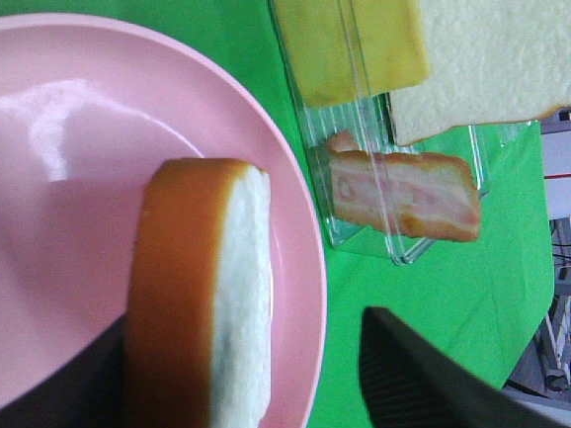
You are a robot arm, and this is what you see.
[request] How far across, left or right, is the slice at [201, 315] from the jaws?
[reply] Just about 0.4 inches left.
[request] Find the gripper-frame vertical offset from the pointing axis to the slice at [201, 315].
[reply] 1.1 inches up in the tool frame.
